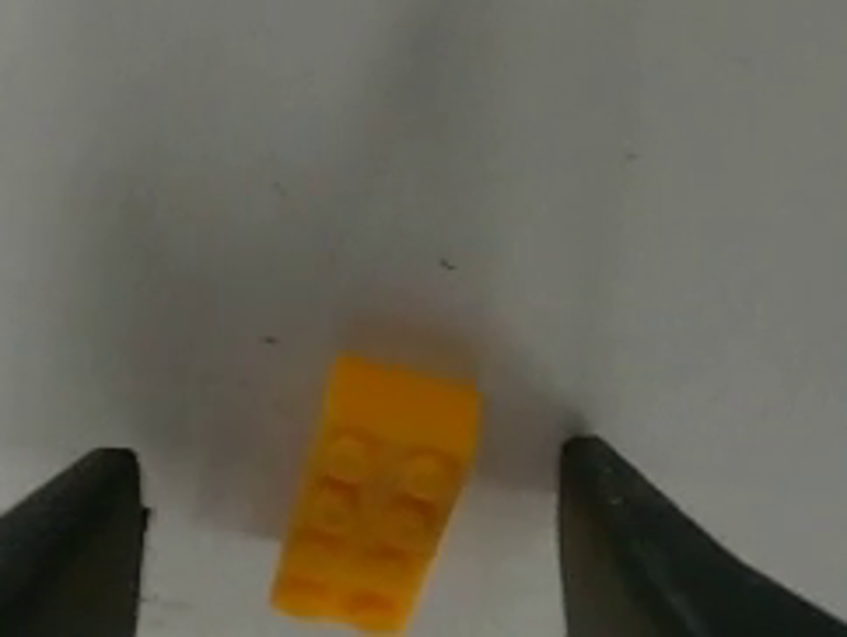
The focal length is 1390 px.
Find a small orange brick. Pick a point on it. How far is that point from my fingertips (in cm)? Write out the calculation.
Where the fingertips would meet: at (350, 469), depth: about 14.9 cm
Small orange brick: at (397, 439), depth: about 14.1 cm
Forward = object depth - fingertip depth = 14.1 - 14.9 = -0.8 cm
Right of the fingertips: about 0.5 cm
Down from the fingertips: about -0.4 cm
Total distance = sqrt(forward^2 + right^2 + down^2) = sqrt((-0.8)^2 + 0.5^2 + (-0.4)^2) = 1.0 cm
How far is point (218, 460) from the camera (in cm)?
15.5
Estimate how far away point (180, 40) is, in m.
0.12
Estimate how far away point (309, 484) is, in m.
0.15
